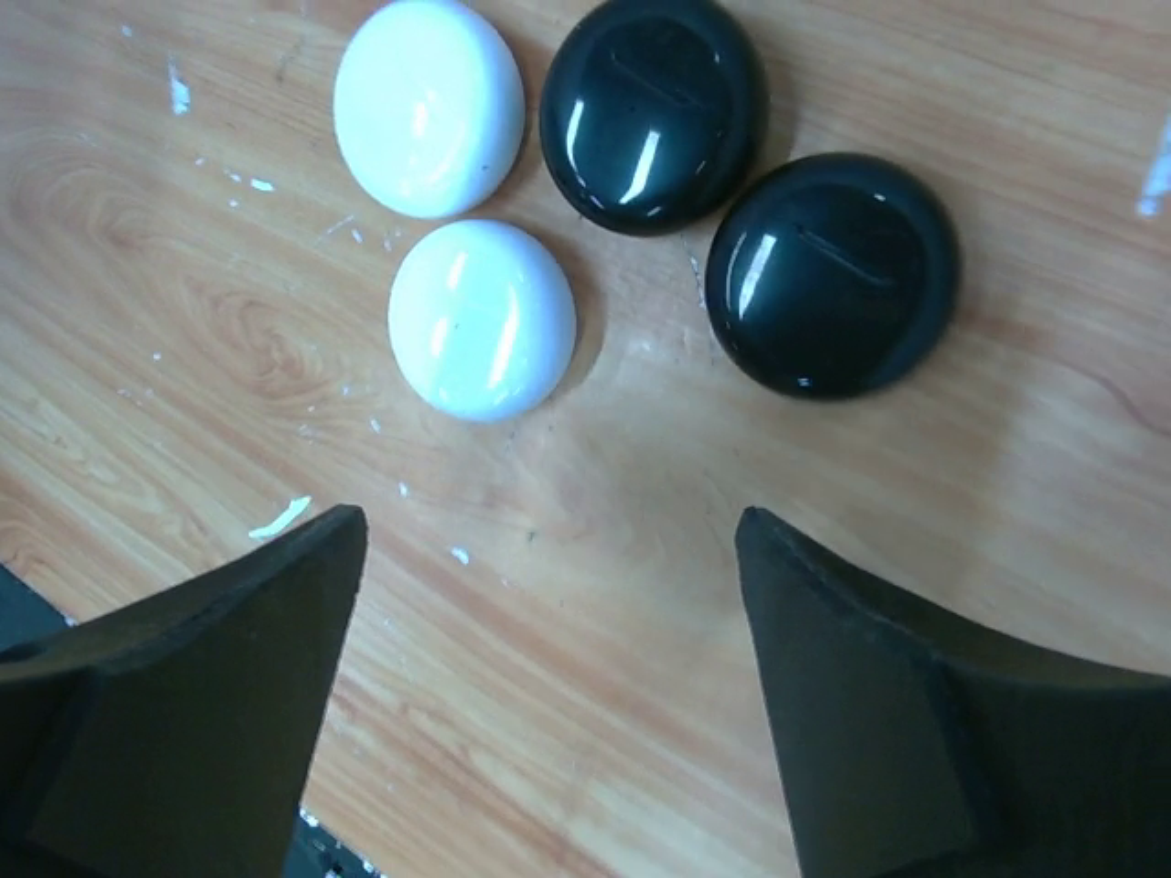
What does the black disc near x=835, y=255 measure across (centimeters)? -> 4.7
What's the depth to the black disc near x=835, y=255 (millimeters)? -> 134
